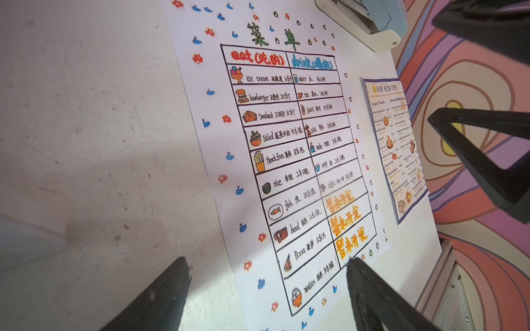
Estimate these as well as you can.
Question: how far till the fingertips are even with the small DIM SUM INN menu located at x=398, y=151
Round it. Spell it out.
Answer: Eight inches.

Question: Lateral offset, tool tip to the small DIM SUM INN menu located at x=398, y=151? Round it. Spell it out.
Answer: Nine inches right.

